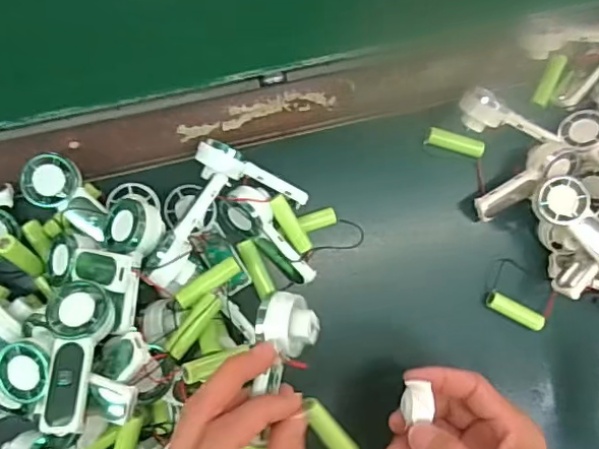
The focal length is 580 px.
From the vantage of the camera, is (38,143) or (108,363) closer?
(108,363)

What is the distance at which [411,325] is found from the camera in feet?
1.679

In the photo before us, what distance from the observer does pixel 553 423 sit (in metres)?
0.509

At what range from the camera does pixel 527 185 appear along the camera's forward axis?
48.3 cm

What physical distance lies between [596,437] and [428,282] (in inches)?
8.01

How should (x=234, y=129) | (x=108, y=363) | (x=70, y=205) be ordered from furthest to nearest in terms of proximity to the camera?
(x=234, y=129)
(x=70, y=205)
(x=108, y=363)

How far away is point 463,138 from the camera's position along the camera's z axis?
1.598 ft

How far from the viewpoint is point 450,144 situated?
488 mm

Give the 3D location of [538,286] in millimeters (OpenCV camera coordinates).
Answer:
(212, 55, 508)

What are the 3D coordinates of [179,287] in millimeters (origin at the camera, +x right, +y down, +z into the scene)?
(-85, 45, 409)

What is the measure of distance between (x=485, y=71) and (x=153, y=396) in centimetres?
38.1

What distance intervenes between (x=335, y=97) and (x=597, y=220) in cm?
23.5

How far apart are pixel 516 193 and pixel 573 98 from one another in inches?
4.05

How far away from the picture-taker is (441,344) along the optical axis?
1.667 feet

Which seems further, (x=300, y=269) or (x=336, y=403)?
(x=336, y=403)

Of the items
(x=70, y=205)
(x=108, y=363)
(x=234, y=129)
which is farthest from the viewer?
(x=234, y=129)

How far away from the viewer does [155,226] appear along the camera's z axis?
1.315 feet

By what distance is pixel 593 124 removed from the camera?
0.489 metres

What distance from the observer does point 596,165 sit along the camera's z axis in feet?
1.588

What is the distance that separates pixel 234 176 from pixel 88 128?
0.123 metres

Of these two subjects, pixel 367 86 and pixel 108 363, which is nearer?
pixel 108 363

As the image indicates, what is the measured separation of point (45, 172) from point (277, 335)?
222 mm

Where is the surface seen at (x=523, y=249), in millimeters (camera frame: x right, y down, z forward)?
(200, 22, 513)
